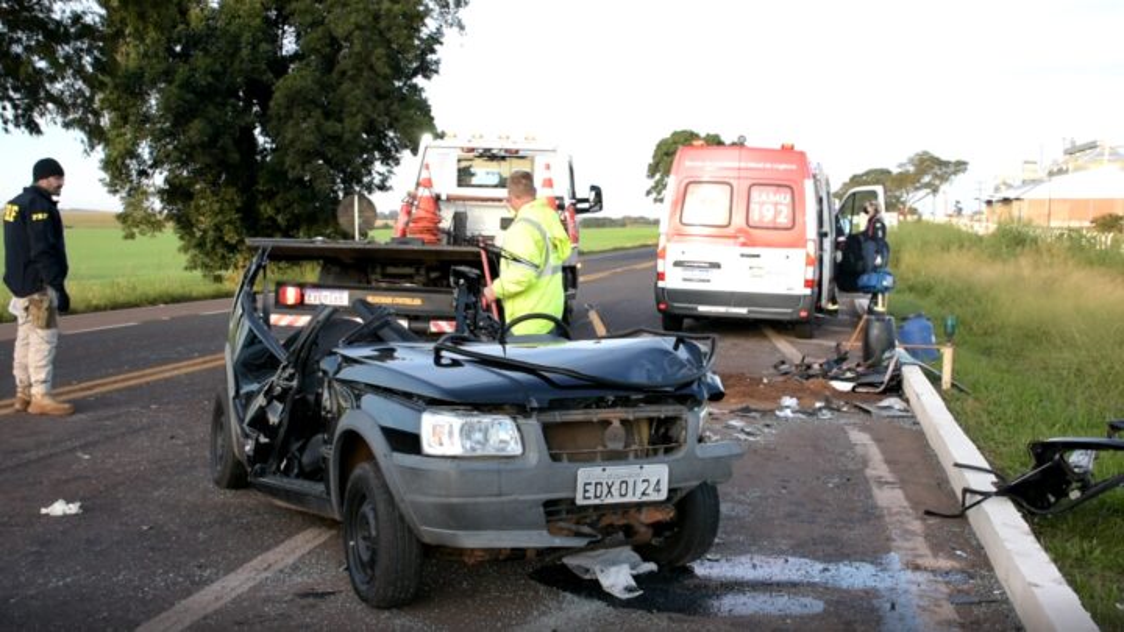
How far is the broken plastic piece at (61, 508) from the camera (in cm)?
653.1
